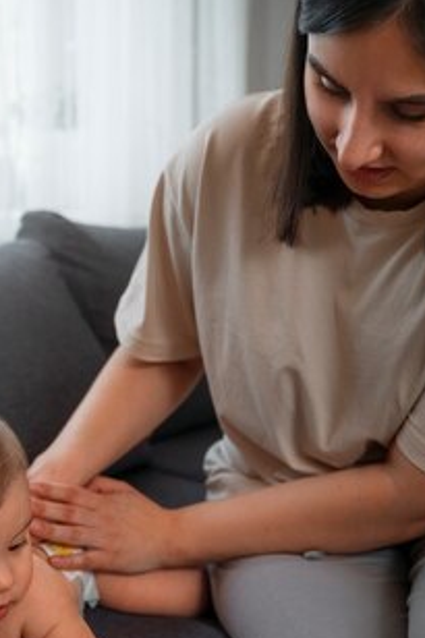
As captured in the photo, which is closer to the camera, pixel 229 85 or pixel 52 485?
pixel 52 485

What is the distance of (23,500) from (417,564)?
50cm

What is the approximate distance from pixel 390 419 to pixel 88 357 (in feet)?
2.03

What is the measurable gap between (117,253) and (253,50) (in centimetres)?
155

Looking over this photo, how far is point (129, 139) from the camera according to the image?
2651mm

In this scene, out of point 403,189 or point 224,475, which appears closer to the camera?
point 403,189

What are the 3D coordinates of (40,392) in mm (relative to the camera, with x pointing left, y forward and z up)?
(252, 1554, -108)

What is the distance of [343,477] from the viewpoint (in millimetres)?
1251

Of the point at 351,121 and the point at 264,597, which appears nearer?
the point at 351,121

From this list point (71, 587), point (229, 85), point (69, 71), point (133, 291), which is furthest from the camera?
point (229, 85)

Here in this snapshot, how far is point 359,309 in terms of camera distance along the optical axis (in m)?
1.25

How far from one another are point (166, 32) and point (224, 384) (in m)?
1.66

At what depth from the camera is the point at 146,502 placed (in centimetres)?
131

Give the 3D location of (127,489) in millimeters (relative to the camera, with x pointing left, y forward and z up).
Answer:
(107, 1319, -214)

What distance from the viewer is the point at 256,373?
51.0 inches

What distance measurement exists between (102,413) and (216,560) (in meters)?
0.24

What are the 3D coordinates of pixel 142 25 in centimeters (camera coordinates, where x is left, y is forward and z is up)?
(17, 266, 71)

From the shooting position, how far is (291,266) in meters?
1.28

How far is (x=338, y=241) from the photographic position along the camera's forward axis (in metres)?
1.27

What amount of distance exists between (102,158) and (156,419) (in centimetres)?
124

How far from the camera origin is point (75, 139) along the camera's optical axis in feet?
8.24

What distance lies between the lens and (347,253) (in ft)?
4.15

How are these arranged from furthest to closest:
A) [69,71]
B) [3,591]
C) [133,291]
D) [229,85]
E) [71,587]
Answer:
[229,85] → [69,71] → [133,291] → [71,587] → [3,591]
